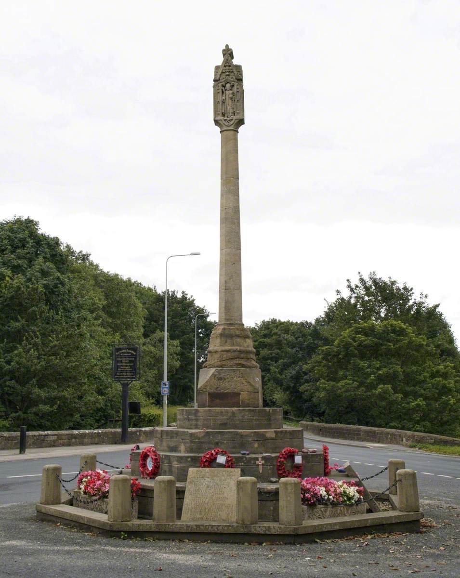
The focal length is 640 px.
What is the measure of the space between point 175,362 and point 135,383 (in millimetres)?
18900

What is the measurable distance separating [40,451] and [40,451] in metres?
0.24

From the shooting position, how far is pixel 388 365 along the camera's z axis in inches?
1641

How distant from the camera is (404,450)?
1192 inches

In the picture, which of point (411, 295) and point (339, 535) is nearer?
point (339, 535)

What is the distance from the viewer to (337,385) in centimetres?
4062

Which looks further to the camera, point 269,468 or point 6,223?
point 6,223

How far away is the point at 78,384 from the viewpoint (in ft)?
105

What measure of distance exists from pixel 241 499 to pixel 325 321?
166ft

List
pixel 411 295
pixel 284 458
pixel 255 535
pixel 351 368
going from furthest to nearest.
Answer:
1. pixel 411 295
2. pixel 351 368
3. pixel 284 458
4. pixel 255 535

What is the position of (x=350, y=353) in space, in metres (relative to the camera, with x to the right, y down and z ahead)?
(8.04, 4.28, 42.41)

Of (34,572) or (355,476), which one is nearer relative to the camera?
(34,572)

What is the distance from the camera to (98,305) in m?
47.4

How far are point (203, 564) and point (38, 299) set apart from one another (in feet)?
85.8

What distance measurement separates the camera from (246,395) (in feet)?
46.7

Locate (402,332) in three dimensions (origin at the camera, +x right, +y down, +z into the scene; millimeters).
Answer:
(11737, 2959, 43281)

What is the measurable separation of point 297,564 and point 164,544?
227 centimetres

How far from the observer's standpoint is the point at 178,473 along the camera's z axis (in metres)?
12.2

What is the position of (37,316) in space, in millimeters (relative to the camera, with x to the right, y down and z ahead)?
(-9630, 1388, 31953)

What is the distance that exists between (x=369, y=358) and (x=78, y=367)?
2034 cm

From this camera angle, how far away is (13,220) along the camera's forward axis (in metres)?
37.7

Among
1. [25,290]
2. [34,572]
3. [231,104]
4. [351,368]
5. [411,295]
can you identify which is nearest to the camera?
[34,572]

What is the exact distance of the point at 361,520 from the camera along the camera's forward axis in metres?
10.6
